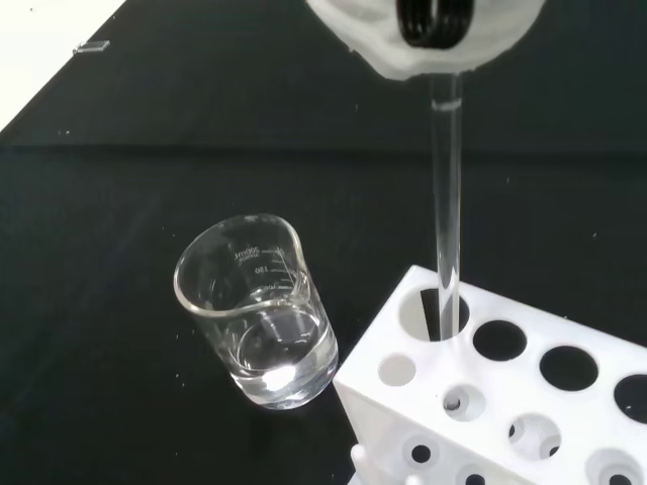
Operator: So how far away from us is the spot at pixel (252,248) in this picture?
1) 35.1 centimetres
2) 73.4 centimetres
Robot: 1
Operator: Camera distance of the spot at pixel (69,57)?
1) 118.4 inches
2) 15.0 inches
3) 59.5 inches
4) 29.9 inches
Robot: 4
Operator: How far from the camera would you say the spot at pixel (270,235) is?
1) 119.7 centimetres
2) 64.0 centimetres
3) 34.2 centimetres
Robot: 3
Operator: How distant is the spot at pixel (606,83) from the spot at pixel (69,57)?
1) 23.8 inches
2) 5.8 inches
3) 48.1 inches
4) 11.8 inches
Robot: 1
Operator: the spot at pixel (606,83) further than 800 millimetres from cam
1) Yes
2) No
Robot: 2
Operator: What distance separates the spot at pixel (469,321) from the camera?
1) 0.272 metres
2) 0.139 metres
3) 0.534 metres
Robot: 1
